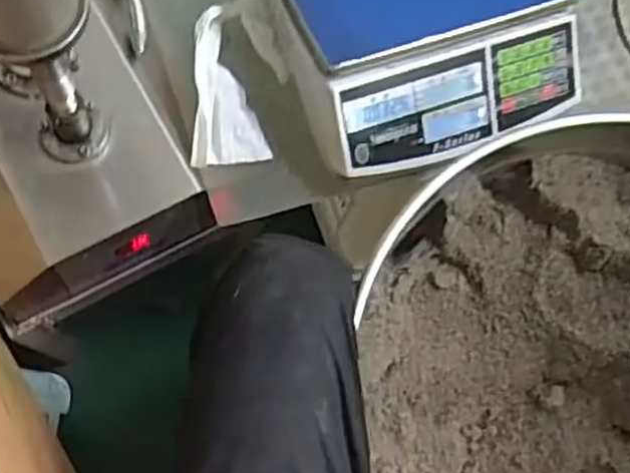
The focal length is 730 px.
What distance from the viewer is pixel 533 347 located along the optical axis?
0.767 m

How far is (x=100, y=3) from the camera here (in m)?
0.858

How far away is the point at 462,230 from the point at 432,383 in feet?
0.527

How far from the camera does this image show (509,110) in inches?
31.04

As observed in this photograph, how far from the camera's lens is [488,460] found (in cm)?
75.8

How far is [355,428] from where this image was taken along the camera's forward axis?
1.688ft

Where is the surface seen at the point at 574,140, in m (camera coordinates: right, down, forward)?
(0.237, -0.087, 0.716)

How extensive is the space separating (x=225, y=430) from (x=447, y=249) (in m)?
0.340

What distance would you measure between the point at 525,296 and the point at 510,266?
0.113 feet

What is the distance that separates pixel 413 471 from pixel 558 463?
0.457ft

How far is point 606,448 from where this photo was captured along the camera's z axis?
29.77 inches

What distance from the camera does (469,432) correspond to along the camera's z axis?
0.766m

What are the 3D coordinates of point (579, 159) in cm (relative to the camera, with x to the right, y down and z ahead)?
(24.8, -7.2, 73.5)

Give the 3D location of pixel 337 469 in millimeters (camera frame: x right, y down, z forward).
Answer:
(15, 158, 495)

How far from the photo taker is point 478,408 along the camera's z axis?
30.30 inches

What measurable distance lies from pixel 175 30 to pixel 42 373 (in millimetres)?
512

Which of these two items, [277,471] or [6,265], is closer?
[277,471]

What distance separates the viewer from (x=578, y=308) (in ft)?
2.509

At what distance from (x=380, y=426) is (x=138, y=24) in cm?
51.2

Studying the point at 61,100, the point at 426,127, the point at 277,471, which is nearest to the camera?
the point at 277,471

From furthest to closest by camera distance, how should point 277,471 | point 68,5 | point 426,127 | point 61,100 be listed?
point 426,127 → point 61,100 → point 68,5 → point 277,471

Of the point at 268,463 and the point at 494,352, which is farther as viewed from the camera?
the point at 494,352

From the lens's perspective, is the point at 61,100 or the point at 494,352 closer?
the point at 61,100
